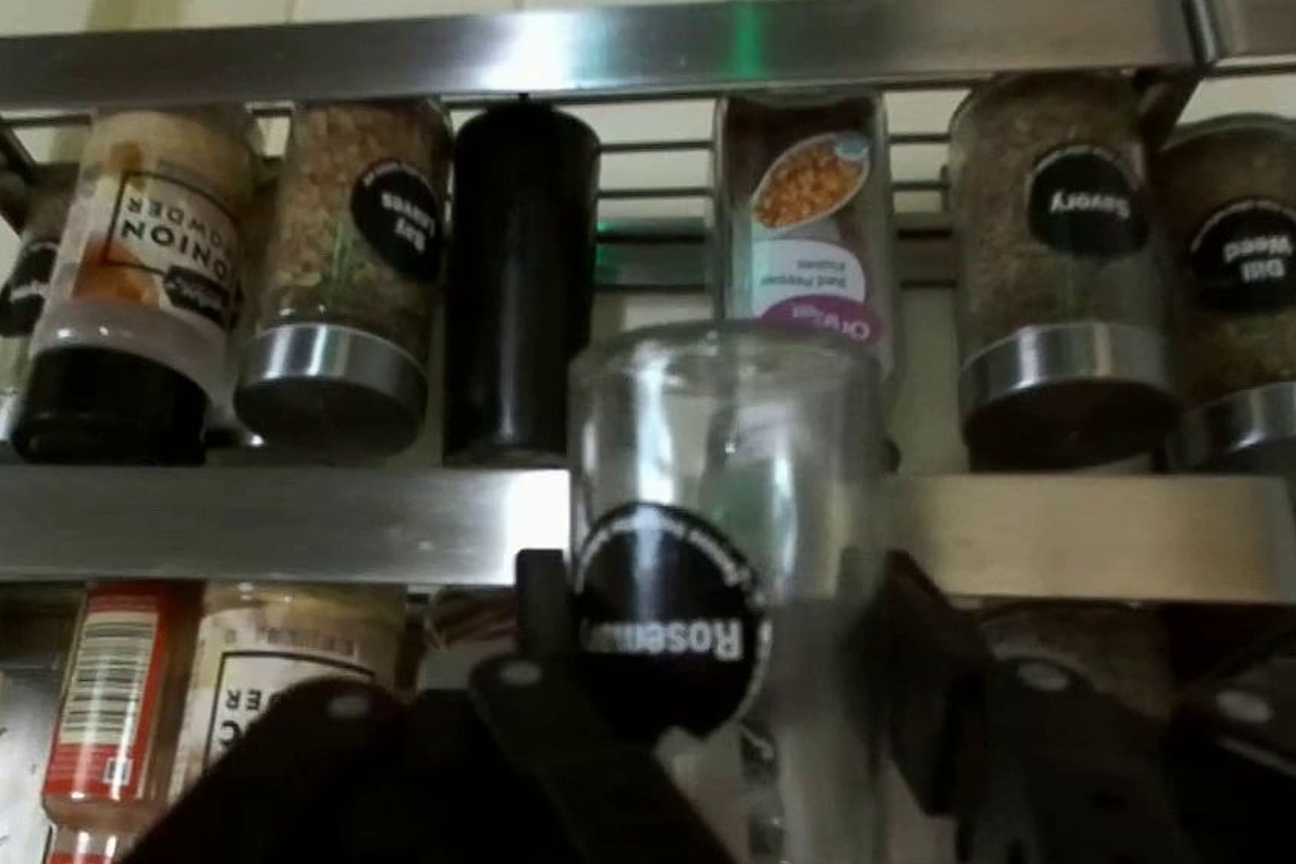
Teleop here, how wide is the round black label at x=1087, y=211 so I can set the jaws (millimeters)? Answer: About 24 mm.
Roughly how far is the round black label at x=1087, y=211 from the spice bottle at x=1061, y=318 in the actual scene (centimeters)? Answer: About 2.7 cm.
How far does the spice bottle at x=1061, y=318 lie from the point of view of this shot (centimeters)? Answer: About 23.9 cm.
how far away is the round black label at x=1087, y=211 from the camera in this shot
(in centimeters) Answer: About 24.6 cm.
